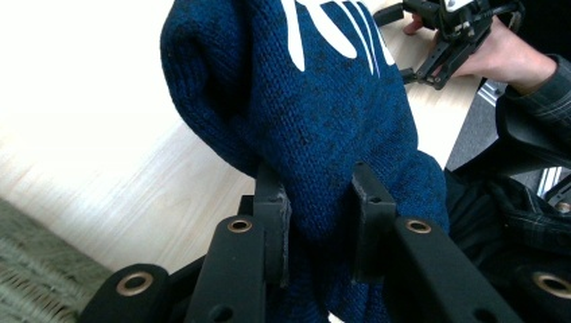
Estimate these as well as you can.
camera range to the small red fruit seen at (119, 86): not in view
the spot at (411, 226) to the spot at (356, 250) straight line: 0.6 inches
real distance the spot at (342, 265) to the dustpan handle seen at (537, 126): not in view
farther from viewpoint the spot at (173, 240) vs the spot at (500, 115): the spot at (500, 115)
